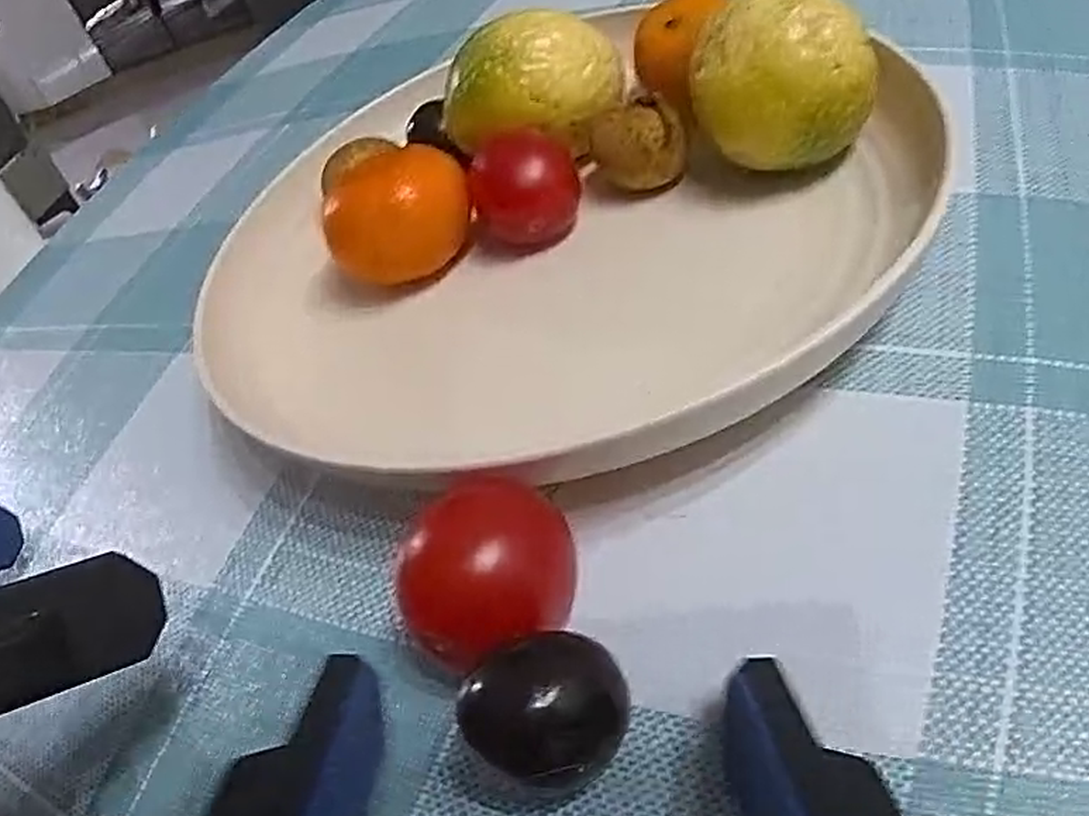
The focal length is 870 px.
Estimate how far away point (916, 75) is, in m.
0.18
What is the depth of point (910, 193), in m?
0.18
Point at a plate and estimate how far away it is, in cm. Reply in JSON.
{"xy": [691, 306], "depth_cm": 18.8}
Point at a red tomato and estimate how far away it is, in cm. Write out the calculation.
Pixel: (488, 561)
Endpoints: (399, 605), (568, 528)
Size in pixels = sqrt((568 - 399)^2 + (605 - 528)^2) = 186 px
Physical size: about 3.0 cm
Depth = focal length * physical size / size in pixels = 870 * 3.0 / 186 = 14.0 cm
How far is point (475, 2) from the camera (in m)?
0.40
